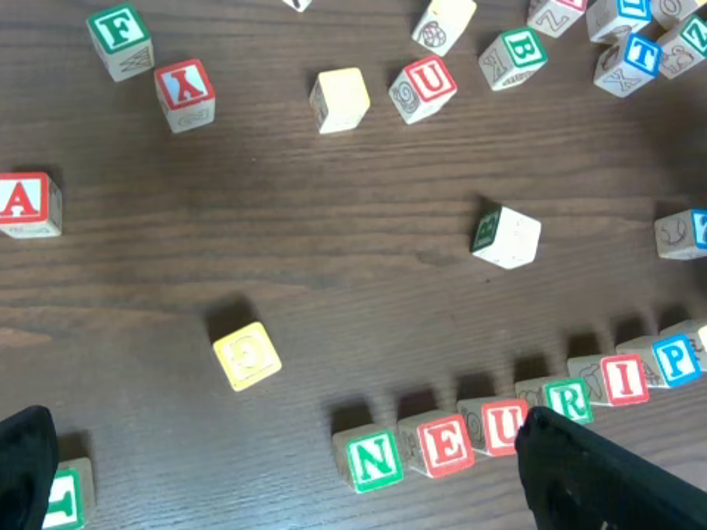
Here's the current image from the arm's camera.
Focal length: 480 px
To separate the pale cube seen at 421,90 from the yellow-faced cube seen at 245,352 by inserting the gripper between them, on which side of the pale cube seen at 421,90 does it enter in the image, left or right?
Answer: left
If you extend the line from the yellow-faced cube seen at 245,352 through the pale cube seen at 421,90 beyond the pale cube seen at 421,90, does it keep heading left or right horizontally?
Answer: right
A scanner reads this picture one horizontal line at a time, beginning with the bottom line. Which of the blue-faced cube seen at 628,64 or the yellow-faced cube seen at 245,352 does it reach first?
Answer: the yellow-faced cube
